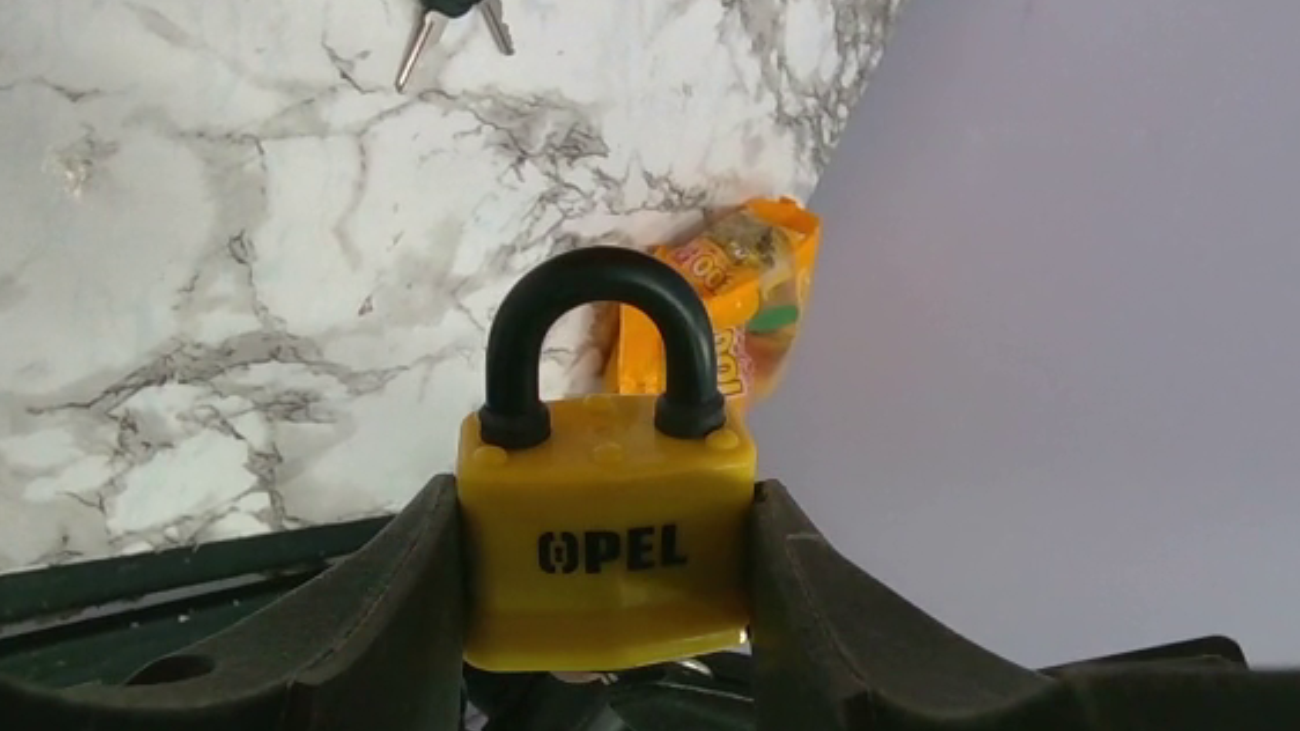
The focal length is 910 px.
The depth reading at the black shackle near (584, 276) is 124 mm.
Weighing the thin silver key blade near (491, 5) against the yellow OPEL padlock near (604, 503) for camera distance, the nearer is the yellow OPEL padlock.
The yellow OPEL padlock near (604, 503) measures 43 mm across.
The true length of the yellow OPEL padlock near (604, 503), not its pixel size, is 63 mm.
